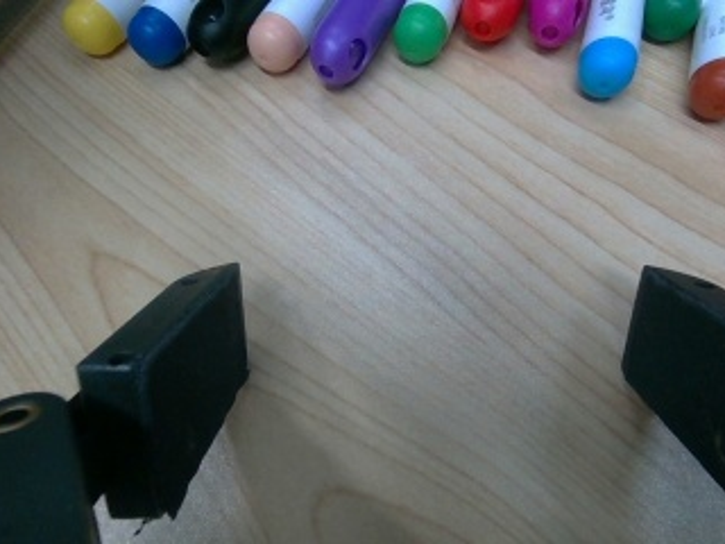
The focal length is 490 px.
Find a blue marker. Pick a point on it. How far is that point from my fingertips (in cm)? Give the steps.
Where the fingertips would meet: at (425, 300), depth ≈ 11.2 cm
Blue marker: at (626, 28), depth ≈ 12.9 cm
Ahead = object depth − fingertip depth = 12.9 − 11.2 = 1.7 cm
Right of the fingertips ≈ 5.5 cm
Down from the fingertips ≈ -7.1 cm
Total distance = √(ahead² + right² + down²) = √(1.7² + 5.5² + (-7.1)²) = 9.1 cm
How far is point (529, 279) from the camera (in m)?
0.111
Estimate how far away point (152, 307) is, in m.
0.073
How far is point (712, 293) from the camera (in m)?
0.075
